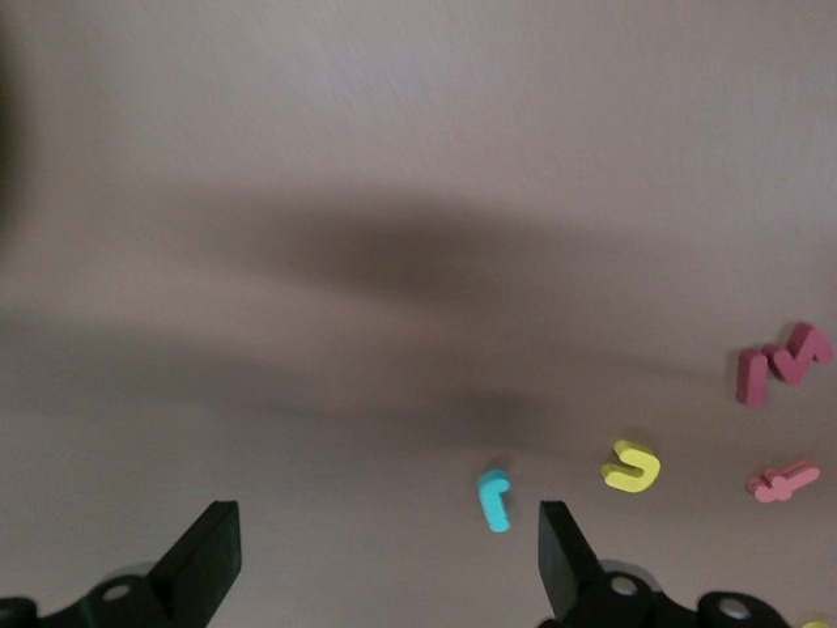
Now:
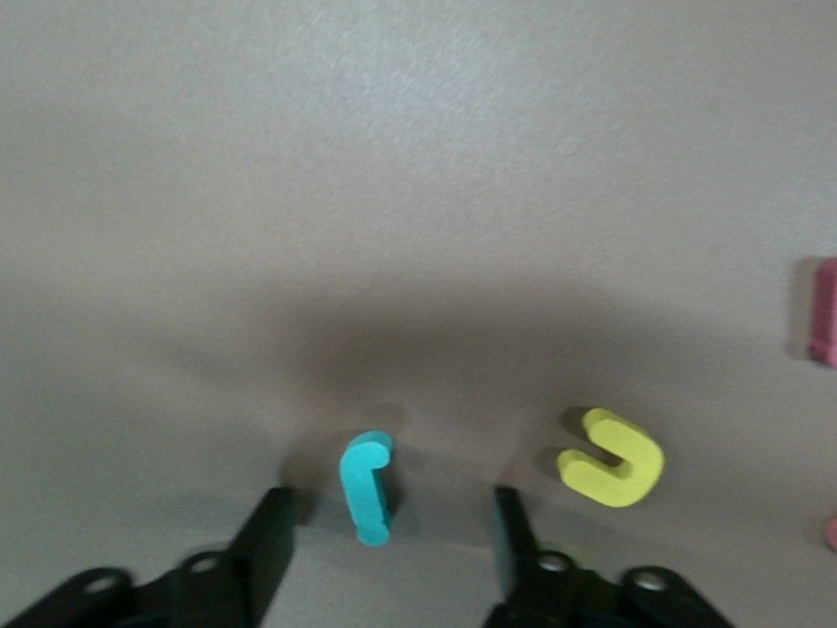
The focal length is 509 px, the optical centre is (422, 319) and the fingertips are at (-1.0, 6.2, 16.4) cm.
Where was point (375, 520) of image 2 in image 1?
[500, 517]
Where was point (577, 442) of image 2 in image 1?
[611, 459]
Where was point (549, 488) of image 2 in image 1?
[596, 485]
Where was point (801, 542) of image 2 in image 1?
[734, 491]
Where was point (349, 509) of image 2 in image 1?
[484, 513]
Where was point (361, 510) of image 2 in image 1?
[492, 514]
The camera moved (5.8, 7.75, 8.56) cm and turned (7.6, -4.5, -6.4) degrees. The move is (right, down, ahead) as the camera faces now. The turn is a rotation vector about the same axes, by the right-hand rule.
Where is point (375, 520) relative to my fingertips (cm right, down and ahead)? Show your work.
Same point in image 1: (500, 517)
Lens distortion: small
Without the rotation = (500, 517) rotated by (-7.6, 4.5, 6.4) degrees = (520, 614)
Disparity in x = 520 - 375 = 145 px
Pixels from centre = 520 - 422 = 98 px
Depth = (focal length * move right - pixels from centre * move ahead) / disparity = (509 * 5.8 - 98 * 8.56) / 145 = (2952.2 - 838.88) / 145 = 2113.32 / 145 = 14.6 cm
Right of the camera = (x - centre x) * depth / focal length = (375 - 422) * 14.6 / 509 = -1.3 cm
Down from the camera = (y - centre y) * depth / focal length = (520 - 319) * 14.6 / 509 = 5.8 cm
Offset = (right, down, depth) - fingertips = (-1.3, 5.8, 14.6) - (-1.0, 6.2, 16.4) = (-0.3, -0.4, -1.8) cm
Is that point where the fingertips would close? yes
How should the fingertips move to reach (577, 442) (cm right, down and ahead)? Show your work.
Same point in image 1: (611, 459)
Lens distortion: small
Without the rotation = (611, 459) rotated by (-7.6, 4.5, 6.4) degrees = (647, 566)
Disparity in y = 566 - 442 = 124 px
Pixels from centre = 566 - 319 = 247 px
Depth = (focal length * move down - pixels from centre * move ahead) / disparity = (509 * 7.75 - 247 * 8.56) / 124 = (3944.75 - 2114.32) / 124 = 1830.43 / 124 = 14.8 cm
Right of the camera = (x - centre x) * depth / focal length = (577 - 422) * 14.8 / 509 = 4.5 cm
Down from the camera = (y - centre y) * depth / focal length = (442 - 319) * 14.8 / 509 = 3.6 cm
Offset = (right, down, depth) - fingertips = (4.5, 3.6, 14.8) - (-1.0, 6.2, 16.4) = (5.5, -2.6, -1.6) cm
Is that point where the fingertips would close? no
